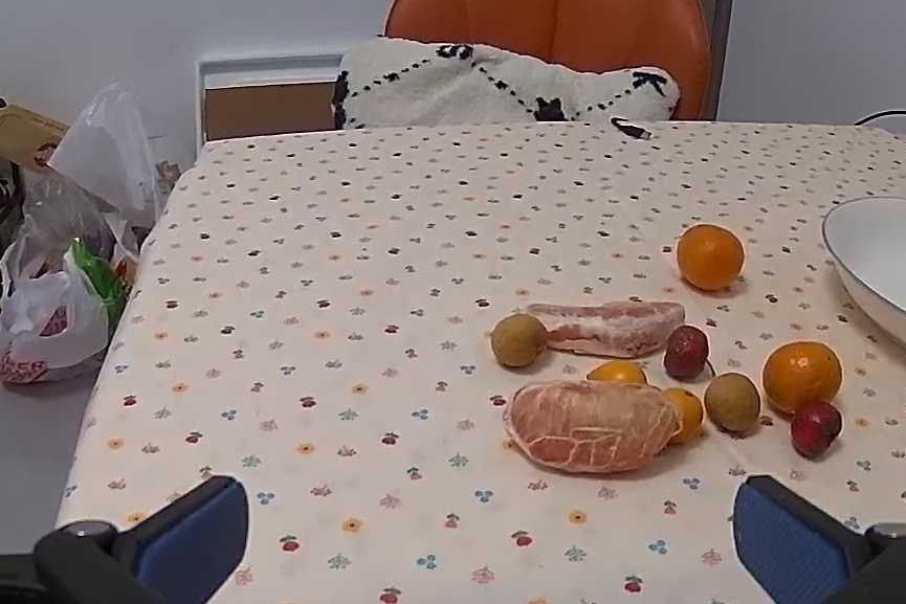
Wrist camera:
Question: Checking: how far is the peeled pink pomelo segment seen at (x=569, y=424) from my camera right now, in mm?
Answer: Roughly 317 mm

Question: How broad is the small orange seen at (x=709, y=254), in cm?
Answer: Roughly 4.1 cm

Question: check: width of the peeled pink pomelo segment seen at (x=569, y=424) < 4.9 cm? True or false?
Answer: True

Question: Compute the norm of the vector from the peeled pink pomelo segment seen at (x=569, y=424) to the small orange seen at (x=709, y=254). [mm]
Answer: Roughly 177 mm

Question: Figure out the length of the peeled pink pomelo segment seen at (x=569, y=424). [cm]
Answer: Roughly 7.2 cm

